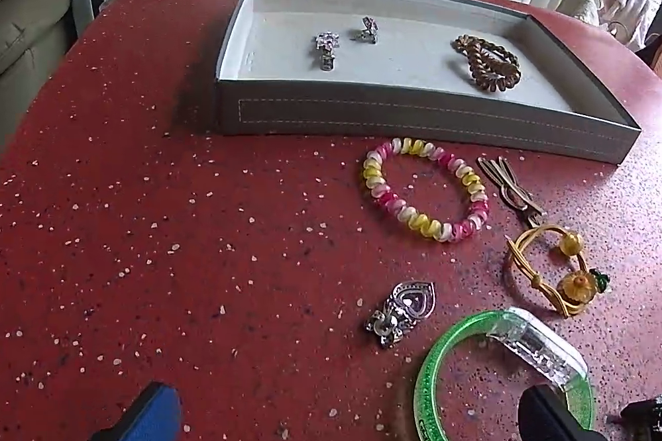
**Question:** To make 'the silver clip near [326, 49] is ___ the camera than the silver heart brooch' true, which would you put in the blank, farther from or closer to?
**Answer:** farther from

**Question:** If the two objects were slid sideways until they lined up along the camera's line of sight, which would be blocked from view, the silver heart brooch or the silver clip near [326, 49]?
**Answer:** the silver clip

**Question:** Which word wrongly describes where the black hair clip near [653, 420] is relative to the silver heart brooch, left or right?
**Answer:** left

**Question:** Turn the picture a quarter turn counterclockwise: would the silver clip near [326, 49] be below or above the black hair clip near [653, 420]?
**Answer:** below

